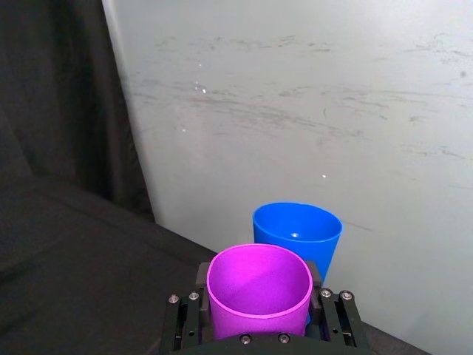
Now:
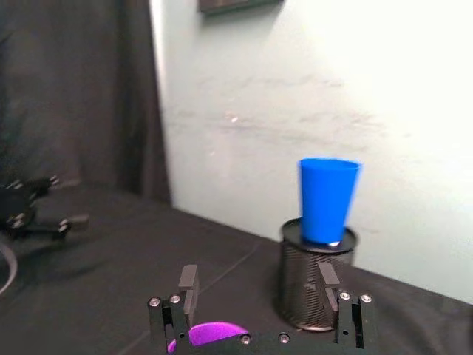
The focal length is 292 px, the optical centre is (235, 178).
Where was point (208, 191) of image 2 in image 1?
[184, 171]
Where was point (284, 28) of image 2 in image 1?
out of view
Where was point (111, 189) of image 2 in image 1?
[63, 185]
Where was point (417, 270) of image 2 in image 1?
[414, 273]
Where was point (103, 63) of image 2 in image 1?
[32, 25]
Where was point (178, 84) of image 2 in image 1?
[137, 45]
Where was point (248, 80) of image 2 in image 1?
[216, 41]
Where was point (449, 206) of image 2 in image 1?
[460, 208]
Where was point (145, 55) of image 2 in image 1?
[90, 10]
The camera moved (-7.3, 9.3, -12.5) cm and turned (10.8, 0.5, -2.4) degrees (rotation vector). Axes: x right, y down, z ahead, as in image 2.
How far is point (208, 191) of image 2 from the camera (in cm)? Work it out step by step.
In image 1: (184, 171)
Lens distortion: small
With the camera's turn undone = (184, 171) rotated by (-10.8, -0.5, 2.4) degrees = (180, 224)
Parallax in y = 224 - 191 = 33 px
Pixels from centre = 224 - 178 = 46 px
Depth = (focal length * move down - pixels from centre * move ahead) / parallax = (292 * 9.3 - 46 * (-12.5)) / 33 = (2715.6 - (-575)) / 33 = 3290.6 / 33 = 99.7 cm
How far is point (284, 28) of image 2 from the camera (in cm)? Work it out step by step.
In image 1: out of view, so can't triangulate
Estimated depth ≈ 70.7 cm
